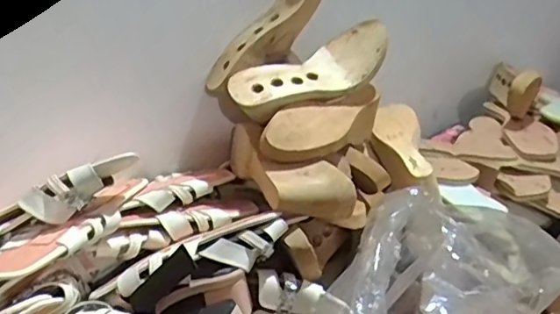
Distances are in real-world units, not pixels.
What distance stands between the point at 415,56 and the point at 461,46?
0.142m

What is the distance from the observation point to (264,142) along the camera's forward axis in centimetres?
70.0

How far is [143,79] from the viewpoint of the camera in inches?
29.05

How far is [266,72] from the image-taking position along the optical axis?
0.749 meters

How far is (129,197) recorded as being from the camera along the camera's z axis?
706 millimetres

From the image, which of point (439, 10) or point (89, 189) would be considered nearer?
point (89, 189)

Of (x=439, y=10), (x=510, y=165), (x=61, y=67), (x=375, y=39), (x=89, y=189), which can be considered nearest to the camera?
(x=89, y=189)

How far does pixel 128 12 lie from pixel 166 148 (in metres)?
0.193

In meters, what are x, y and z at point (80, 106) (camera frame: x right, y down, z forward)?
(-0.248, -0.063, 0.714)

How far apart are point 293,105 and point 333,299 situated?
248 mm

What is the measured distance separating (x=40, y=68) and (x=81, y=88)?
2.02 inches

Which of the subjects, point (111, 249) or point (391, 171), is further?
point (391, 171)

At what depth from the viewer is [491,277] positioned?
0.733 meters

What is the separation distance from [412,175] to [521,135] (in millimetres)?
280

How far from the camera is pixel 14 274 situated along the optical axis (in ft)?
1.860

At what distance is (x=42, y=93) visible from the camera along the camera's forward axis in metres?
0.688

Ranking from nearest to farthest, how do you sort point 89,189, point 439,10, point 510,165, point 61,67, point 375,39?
point 89,189 < point 61,67 < point 375,39 < point 510,165 < point 439,10

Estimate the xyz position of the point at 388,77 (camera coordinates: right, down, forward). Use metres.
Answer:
(0.223, -0.164, 1.184)

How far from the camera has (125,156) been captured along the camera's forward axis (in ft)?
2.134

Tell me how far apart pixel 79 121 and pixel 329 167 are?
0.317m

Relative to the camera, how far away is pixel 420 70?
1093 mm

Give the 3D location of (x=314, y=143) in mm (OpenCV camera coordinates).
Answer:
(44, -17, 723)
